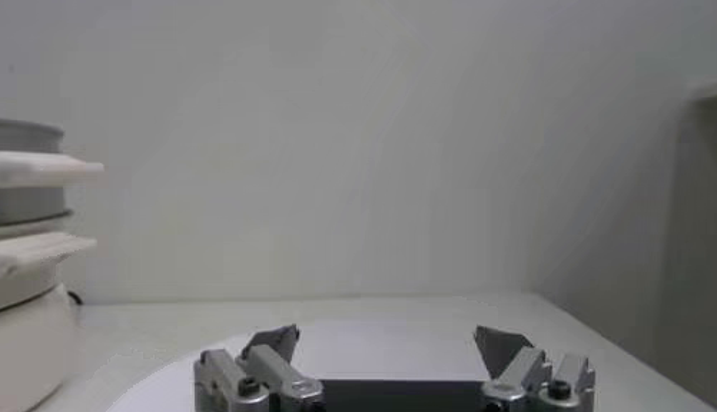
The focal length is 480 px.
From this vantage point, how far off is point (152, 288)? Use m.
Its depth is about 0.680 m.

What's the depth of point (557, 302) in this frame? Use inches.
It's 26.4 in away.

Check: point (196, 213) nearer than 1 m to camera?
yes

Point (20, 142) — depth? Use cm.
Estimated at 33.7 cm.

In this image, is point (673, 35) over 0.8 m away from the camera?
no

